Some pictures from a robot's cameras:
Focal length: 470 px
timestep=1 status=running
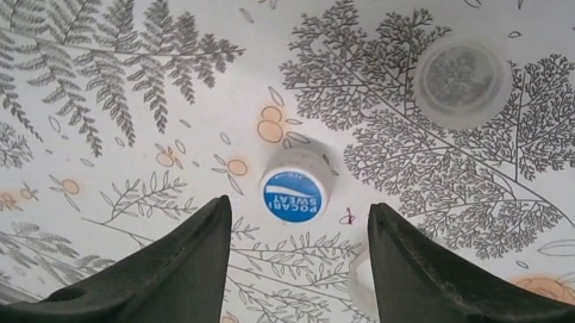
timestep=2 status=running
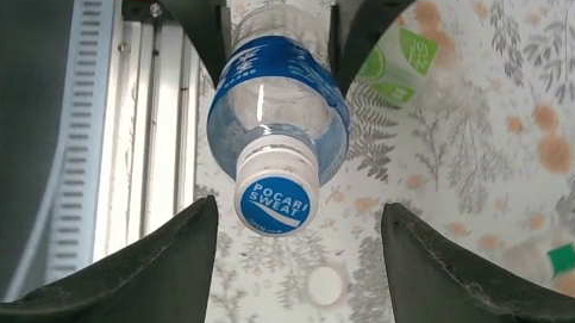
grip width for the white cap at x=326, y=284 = 4 cm
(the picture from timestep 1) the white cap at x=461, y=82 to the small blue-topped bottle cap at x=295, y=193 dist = 8 cm
